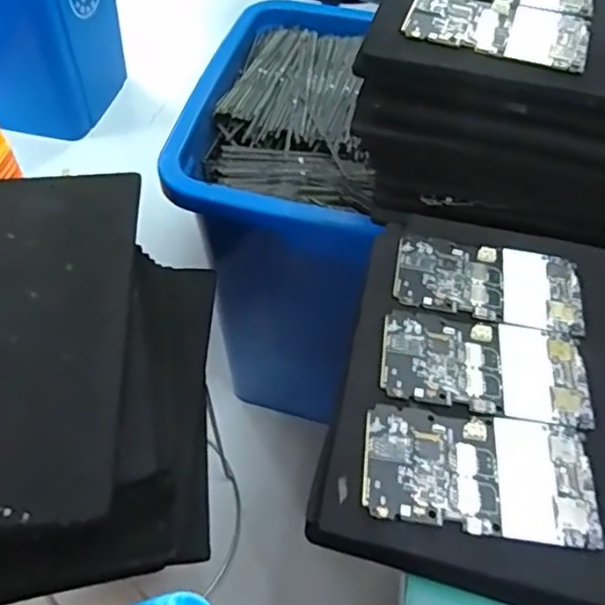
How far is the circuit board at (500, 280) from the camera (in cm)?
44.0
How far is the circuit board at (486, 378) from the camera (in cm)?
39.5
